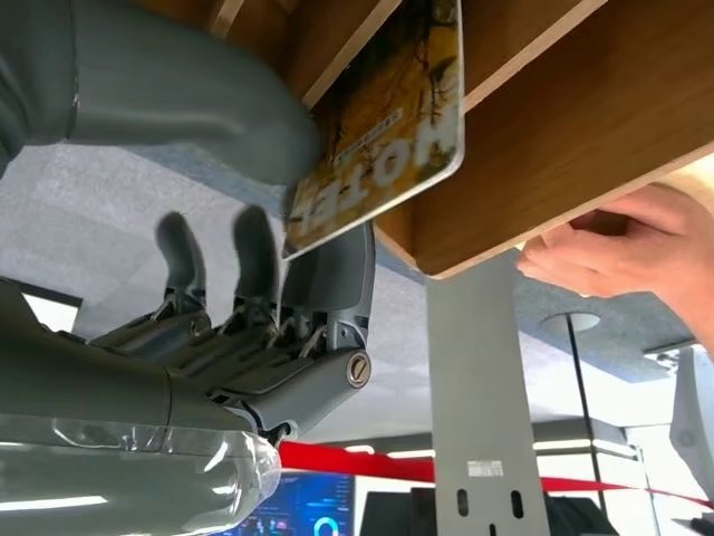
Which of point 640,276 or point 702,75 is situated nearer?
point 702,75

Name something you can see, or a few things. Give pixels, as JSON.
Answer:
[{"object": "yellow printed hotel card", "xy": [382, 134]}]

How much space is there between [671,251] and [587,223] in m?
0.04

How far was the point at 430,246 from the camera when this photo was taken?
0.366ft

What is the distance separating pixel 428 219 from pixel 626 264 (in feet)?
0.60

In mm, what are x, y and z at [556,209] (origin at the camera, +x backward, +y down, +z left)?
(-88, -10, -34)

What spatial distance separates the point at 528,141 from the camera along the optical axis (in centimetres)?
9.7

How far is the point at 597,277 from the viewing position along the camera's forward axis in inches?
10.44

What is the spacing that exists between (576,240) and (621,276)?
0.104 feet

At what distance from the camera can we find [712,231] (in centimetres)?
27.1

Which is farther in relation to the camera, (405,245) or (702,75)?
(405,245)

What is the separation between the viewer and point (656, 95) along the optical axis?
0.257 feet

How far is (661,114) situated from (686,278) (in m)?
0.23

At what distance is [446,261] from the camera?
10.6 centimetres

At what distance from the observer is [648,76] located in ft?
0.26

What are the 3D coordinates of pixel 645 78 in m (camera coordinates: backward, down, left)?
(-0.080, -0.030, -0.045)

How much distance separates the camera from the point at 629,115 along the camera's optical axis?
0.08 meters
